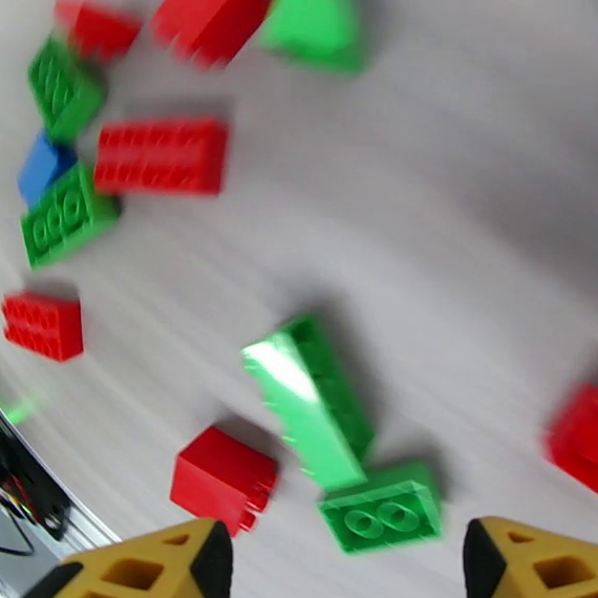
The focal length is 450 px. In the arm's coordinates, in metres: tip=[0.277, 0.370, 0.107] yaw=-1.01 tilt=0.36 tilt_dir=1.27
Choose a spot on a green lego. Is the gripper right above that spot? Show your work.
Green lego: at (292, 362)
Going straight down, the gripper lands at: (414, 396)
Gap right in the picture ≈ -0.039 m
Gap up in the picture ≈ 0.022 m
Picture right, in the arm's axes = (cos(yaw), sin(yaw)) = (cos(-1.01), sin(-1.01)) = (0.532, -0.847)
Picture up, in the arm's axes = (-sin(yaw), cos(yaw)) = (0.847, 0.532)
Move = gap right * picture right + gap up * picture up = -0.039 * (0.532, -0.847) + 0.022 * (0.847, 0.532) = (-0.002, 0.045) m
New position = tip + move = (0.277, 0.370) + (-0.002, 0.045) = (0.275, 0.415) m
Length of the move = sqrt((-0.002)^2 + 0.045^2) = 0.045 m
Lined up (within 0.02 m)? 0.045 >= 0.02, so no
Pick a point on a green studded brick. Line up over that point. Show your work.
Green studded brick: at (312, 31)
Going straight down, the gripper lands at: (414, 396)
Gap right in the picture ≈ -0.029 m
Gap up in the picture ≈ 0.136 m
Picture right, in the arm's axes = (cos(yaw), sin(yaw)) = (cos(-1.01), sin(-1.01)) = (0.532, -0.847)
Picture up, in the arm's axes = (-sin(yaw), cos(yaw)) = (0.847, 0.532)
Move = gap right * picture right + gap up * picture up = -0.029 * (0.532, -0.847) + 0.136 * (0.847, 0.532) = (0.100, 0.097) m
New position = tip + move = (0.277, 0.370) + (0.100, 0.097) = (0.377, 0.467) m
Length of the move = sqrt(0.100^2 + 0.097^2) = 0.139 m
Lined up already (within 0.02 m)? 0.139 >= 0.02, so no
